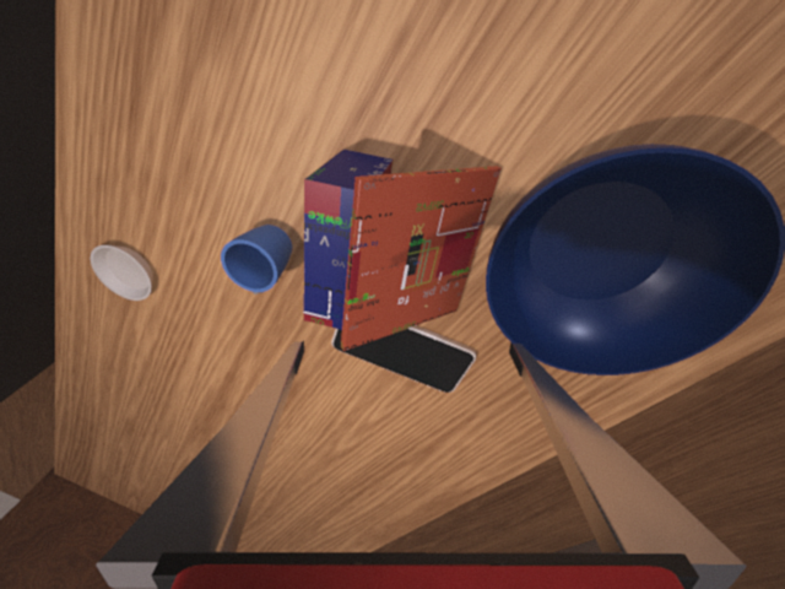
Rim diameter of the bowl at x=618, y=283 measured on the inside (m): 0.166
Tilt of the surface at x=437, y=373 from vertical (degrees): 90
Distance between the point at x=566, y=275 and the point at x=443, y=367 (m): 0.151
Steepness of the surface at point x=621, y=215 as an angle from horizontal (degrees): 0
